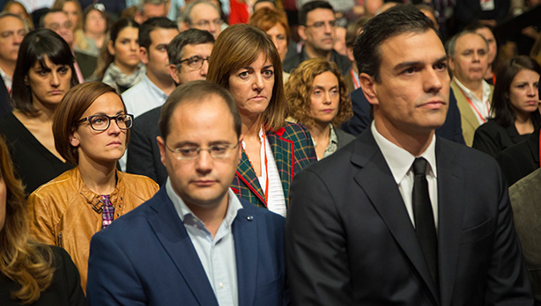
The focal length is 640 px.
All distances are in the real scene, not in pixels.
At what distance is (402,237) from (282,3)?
7.19 metres

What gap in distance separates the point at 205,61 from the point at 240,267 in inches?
100

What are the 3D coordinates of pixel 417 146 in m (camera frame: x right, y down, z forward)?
(0.48, -0.02, 2.09)

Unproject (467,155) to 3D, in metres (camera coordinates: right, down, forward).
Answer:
(0.67, 0.01, 2.17)

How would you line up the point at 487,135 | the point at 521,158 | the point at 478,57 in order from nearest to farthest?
the point at 521,158 → the point at 487,135 → the point at 478,57

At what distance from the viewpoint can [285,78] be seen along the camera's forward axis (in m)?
5.10

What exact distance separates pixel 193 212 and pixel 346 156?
1.73ft

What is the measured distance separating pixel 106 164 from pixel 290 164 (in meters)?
0.84

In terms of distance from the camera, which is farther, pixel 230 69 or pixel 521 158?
pixel 521 158

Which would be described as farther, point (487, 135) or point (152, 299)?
point (487, 135)

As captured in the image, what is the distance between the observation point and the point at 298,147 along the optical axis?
296cm

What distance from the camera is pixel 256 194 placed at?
2672mm

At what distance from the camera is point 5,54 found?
206 inches

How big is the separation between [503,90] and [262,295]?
10.6 ft

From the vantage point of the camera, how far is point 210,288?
73.7 inches

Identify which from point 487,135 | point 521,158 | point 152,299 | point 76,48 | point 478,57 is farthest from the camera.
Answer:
point 76,48

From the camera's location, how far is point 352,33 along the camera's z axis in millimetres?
6031

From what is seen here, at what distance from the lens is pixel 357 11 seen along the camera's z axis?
8578mm

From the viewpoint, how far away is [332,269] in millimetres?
1938

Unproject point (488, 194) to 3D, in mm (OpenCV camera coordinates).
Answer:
(715, 137, 2090)

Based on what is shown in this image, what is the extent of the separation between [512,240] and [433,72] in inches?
24.9

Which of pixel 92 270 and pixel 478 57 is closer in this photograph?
pixel 92 270

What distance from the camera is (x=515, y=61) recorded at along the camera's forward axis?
15.1 ft
